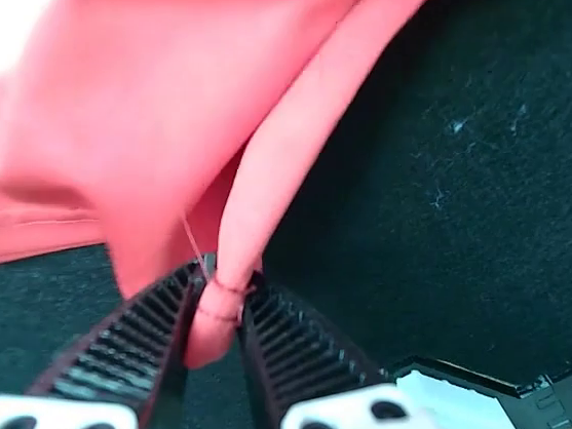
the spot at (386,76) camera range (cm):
15.6
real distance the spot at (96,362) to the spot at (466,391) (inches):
7.0
